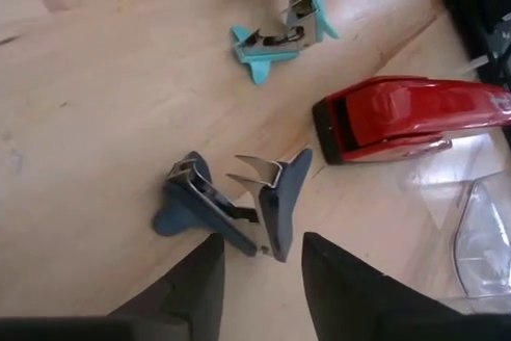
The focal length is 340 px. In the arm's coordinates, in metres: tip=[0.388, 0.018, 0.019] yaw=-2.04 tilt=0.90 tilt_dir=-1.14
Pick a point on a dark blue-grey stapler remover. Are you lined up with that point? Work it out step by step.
Dark blue-grey stapler remover: at (207, 207)
Spot straight below the gripper: (267, 247)
Gap right in the image ≈ -0.009 m
Gap up in the image ≈ 0.016 m
Image right, in the arm's axes = (cos(yaw), sin(yaw)) = (cos(-2.04), sin(-2.04)) = (-0.452, -0.892)
Image up, in the arm's axes = (-sin(yaw), cos(yaw)) = (0.892, -0.452)
Move = gap right × image right + gap up × image up = -0.009 × (-0.452, -0.892) + 0.016 × (0.892, -0.452) = (0.018, 0.001) m
Goal = tip + move = (0.388, 0.018) + (0.018, 0.001) = (0.406, 0.019) m
Length of the move = √(0.018² + 0.001²) = 0.018 m
Lined up (within 0.02 m)? 0.018 < 0.02, so yes
